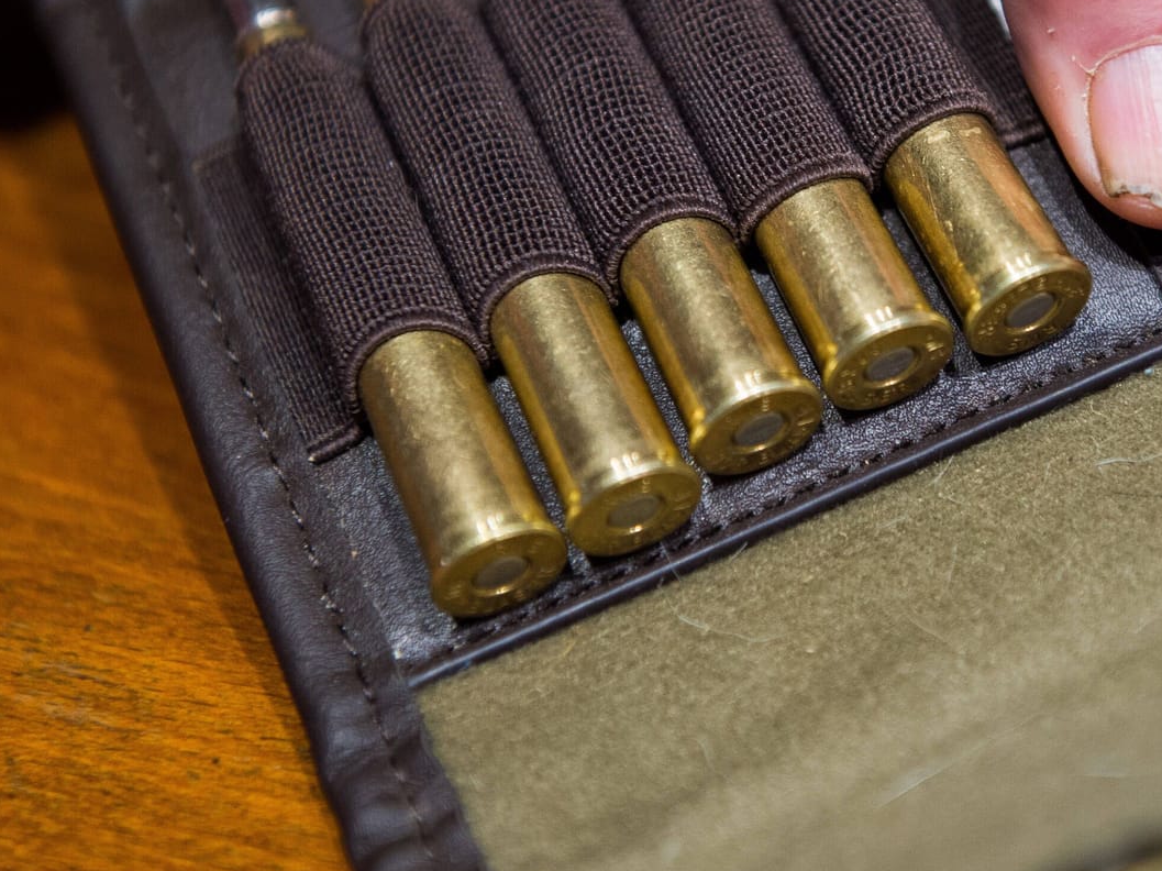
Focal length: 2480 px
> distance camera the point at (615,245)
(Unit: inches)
Roughly 9.9 inches.
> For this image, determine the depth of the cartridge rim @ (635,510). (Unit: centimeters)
Roughly 23.9 centimeters.
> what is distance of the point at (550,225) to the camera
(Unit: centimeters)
Roughly 25.3 centimeters.
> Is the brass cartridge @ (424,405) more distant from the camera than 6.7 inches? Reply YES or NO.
YES.
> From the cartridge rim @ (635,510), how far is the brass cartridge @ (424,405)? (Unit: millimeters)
Roughly 24 millimeters.
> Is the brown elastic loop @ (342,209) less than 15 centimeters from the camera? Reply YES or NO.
NO.
